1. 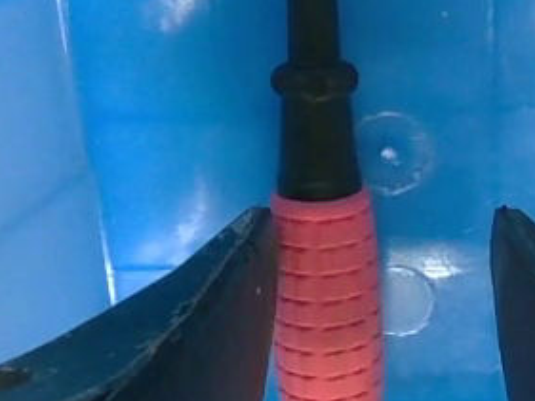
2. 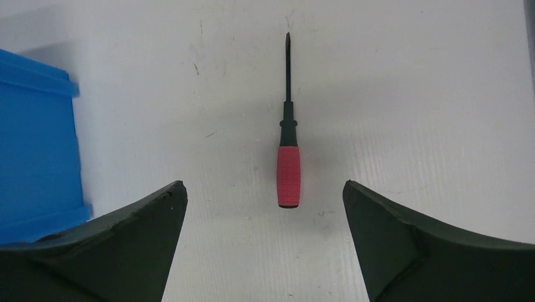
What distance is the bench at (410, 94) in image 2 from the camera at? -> The bench at (410, 94) in image 2 has a depth from the camera of 24 centimetres.
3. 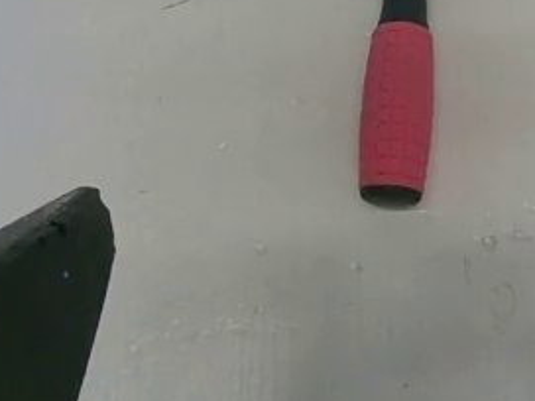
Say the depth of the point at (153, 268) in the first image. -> Measured from the camera, the point at (153, 268) in the first image is 18 centimetres away.
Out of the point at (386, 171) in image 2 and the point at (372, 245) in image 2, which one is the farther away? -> Between the point at (386, 171) in image 2 and the point at (372, 245) in image 2, the more distant from the lens is the point at (386, 171) in image 2.
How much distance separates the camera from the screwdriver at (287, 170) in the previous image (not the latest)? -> The depth of the screwdriver at (287, 170) in the previous image (not the latest) is 24 centimetres.
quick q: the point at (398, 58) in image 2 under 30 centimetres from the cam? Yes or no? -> Yes
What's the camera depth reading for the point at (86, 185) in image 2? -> Looking through the camera, the point at (86, 185) in image 2 is about 30 centimetres away.
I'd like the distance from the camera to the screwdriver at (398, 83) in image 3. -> The distance from the camera to the screwdriver at (398, 83) in image 3 is 25 centimetres.
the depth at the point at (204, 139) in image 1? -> The point at (204, 139) in image 1 appears at a camera distance of 17 centimetres.
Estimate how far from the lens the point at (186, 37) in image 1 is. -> The depth of the point at (186, 37) in image 1 is 17 centimetres.
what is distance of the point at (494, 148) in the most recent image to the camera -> The depth of the point at (494, 148) in the most recent image is 26 centimetres.
